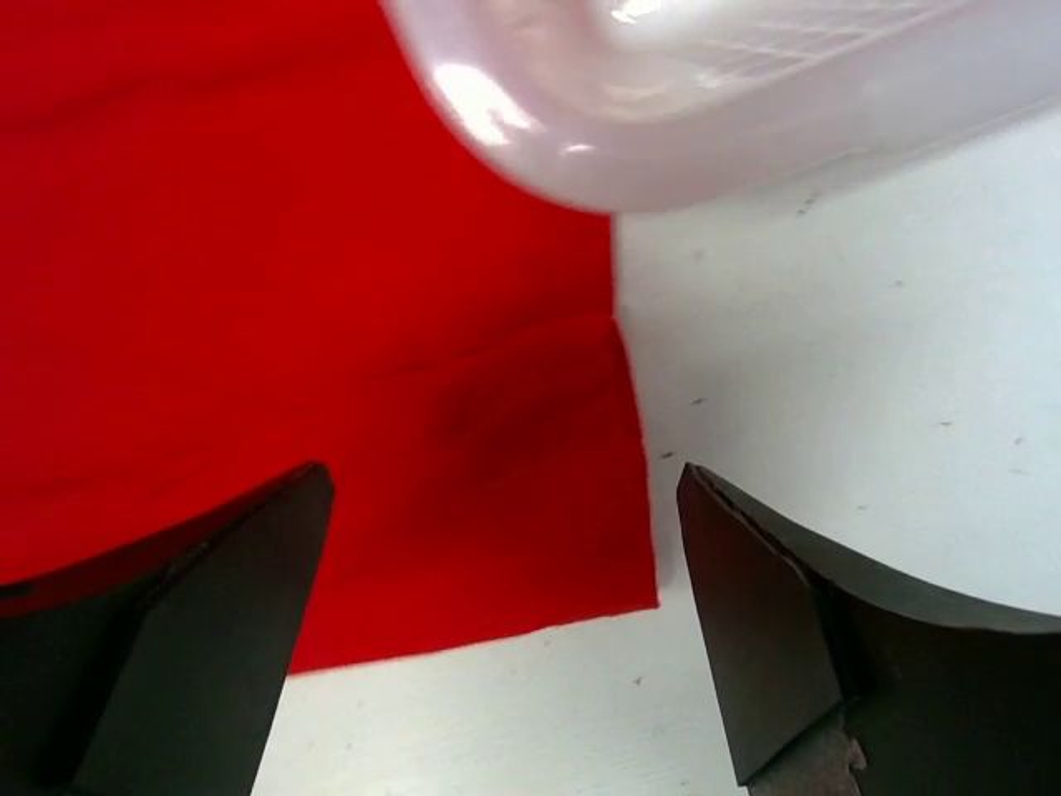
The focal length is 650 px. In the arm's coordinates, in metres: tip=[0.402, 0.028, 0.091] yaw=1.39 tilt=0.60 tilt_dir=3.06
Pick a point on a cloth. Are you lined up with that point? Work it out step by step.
Cloth: at (267, 274)
Spot straight below the gripper: (527, 392)
Error right in the picture ≈ -0.086 m
Error up in the picture ≈ 0.038 m
Picture right, in the arm's axes = (cos(yaw), sin(yaw)) = (cos(1.39), sin(1.39)) = (0.180, 0.984)
Picture up, in the arm's axes = (-sin(yaw), cos(yaw)) = (-0.984, 0.180)
Move = error right × picture right + error up × picture up = -0.086 × (0.180, 0.984) + 0.038 × (-0.984, 0.180) = (-0.053, -0.078) m
New position = tip + move = (0.402, 0.028) + (-0.053, -0.078) = (0.349, -0.050) m
Length of the move = √((-0.053)² + (-0.078)²) = 0.094 m
Lined up (within 0.02 m)? 0.094 ≥ 0.02, so no
